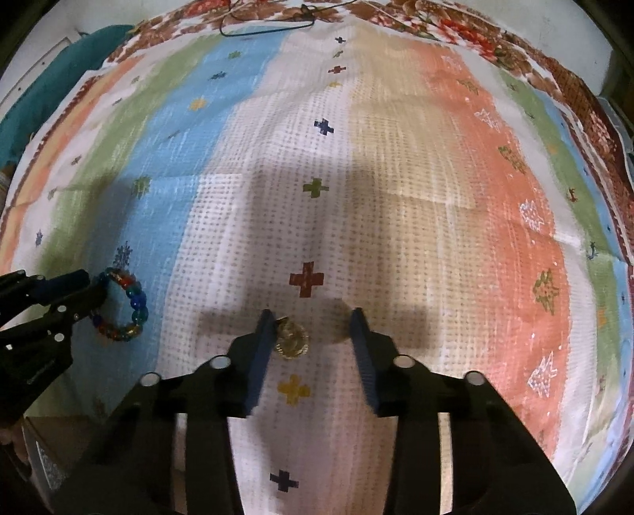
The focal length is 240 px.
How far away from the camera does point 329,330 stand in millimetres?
118

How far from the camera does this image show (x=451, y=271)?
0.13 metres

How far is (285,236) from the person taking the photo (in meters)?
0.14

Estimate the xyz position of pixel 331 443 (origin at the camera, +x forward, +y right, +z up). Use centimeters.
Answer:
(9.7, 0.7, -9.3)

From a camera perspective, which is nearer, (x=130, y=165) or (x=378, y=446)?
(x=378, y=446)

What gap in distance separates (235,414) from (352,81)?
26.3cm

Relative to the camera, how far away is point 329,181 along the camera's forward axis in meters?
0.15

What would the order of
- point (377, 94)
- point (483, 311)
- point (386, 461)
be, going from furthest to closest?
point (377, 94)
point (483, 311)
point (386, 461)

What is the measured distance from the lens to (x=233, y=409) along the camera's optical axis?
62 millimetres

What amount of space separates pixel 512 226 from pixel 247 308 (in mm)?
196

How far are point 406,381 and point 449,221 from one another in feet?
0.37

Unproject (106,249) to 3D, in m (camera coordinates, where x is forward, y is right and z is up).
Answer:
(0.137, -0.162, 0.007)

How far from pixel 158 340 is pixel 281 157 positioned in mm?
141

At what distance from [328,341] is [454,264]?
88 millimetres

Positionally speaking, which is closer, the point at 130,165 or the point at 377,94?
the point at 130,165

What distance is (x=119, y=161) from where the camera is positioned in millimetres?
169

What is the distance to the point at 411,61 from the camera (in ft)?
0.76

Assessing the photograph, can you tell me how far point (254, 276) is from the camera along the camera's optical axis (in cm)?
12.9

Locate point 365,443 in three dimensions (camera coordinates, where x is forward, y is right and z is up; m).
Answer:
(0.097, 0.025, -0.095)

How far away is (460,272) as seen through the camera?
0.427 ft

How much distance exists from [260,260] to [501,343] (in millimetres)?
159

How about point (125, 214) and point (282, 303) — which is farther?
point (125, 214)

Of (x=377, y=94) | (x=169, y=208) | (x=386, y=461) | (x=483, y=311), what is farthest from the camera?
(x=377, y=94)
